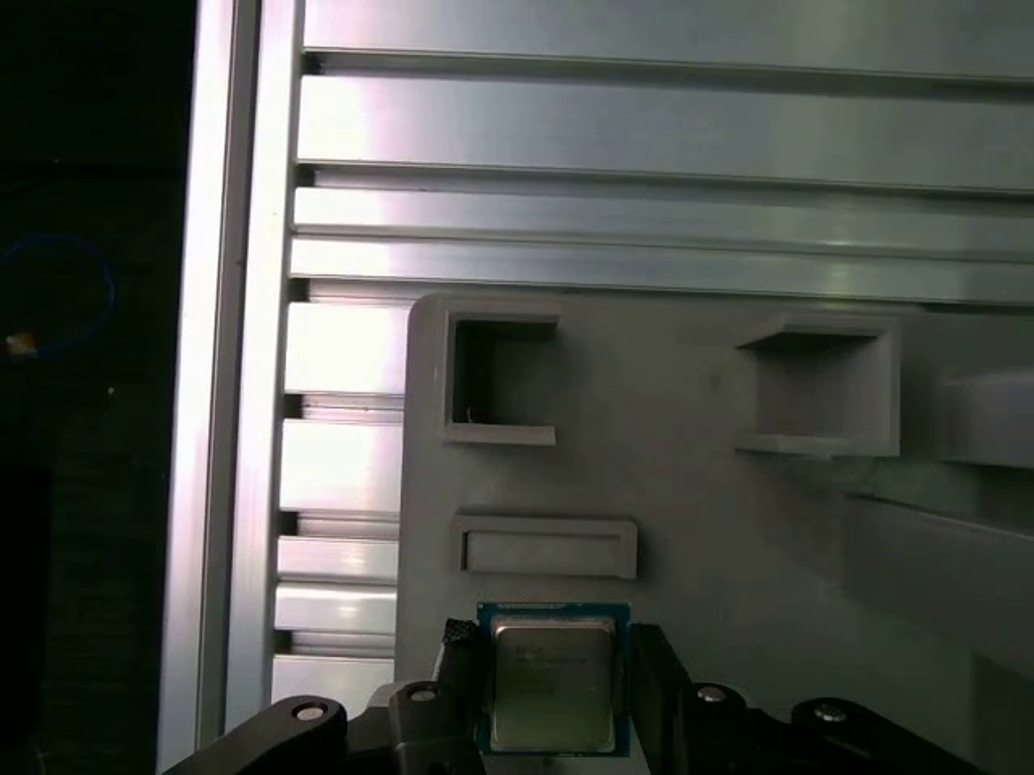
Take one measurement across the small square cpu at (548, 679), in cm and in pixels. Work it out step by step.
Actual span ≈ 3.1 cm
Edge pixels: (491, 679), (622, 679)
Span in pixels = 622 − 491 = 131 px
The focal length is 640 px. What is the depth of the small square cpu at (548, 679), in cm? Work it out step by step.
Distance from the camera = focal length × actual span ÷ span in pixels = 640 × 3.1 ÷ 131 = 15.1 cm
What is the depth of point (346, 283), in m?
0.22
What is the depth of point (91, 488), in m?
1.06
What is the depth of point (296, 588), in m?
0.22
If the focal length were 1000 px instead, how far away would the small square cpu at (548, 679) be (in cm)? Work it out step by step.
Distance from the camera = focal length × actual span ÷ span in pixels = 1000 × 3.1 ÷ 131 = 23.7 cm
